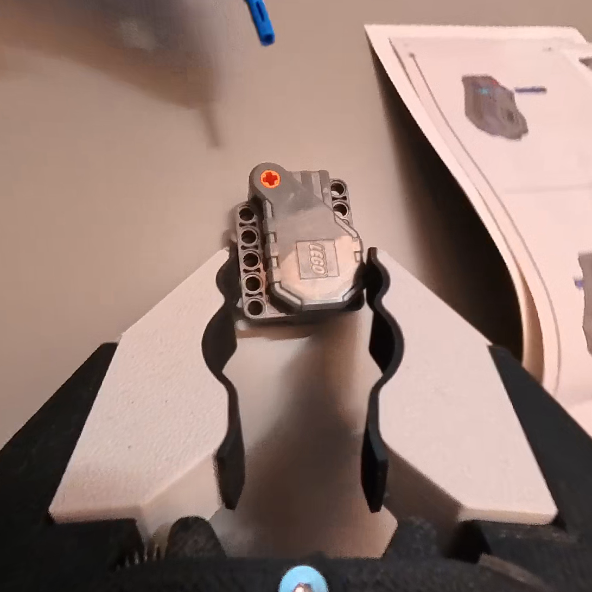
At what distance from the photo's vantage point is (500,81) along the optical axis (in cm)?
19.1

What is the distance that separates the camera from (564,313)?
0.136 meters

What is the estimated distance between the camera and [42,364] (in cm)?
13.4

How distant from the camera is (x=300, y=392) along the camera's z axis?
0.494ft

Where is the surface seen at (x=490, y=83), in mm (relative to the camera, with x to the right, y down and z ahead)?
(85, -93, 189)

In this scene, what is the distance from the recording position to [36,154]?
14.8 cm

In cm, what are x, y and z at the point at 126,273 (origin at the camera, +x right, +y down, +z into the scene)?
(-5.6, -0.8, 14.6)

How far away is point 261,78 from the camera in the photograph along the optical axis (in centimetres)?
17.7

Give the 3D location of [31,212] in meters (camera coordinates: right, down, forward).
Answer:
(-0.086, -0.027, 0.144)

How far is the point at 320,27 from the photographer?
0.190 m

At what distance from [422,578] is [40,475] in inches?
2.21

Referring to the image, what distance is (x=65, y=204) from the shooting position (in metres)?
0.147

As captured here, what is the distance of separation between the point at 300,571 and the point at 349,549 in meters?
0.103

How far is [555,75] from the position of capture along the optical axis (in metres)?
0.200
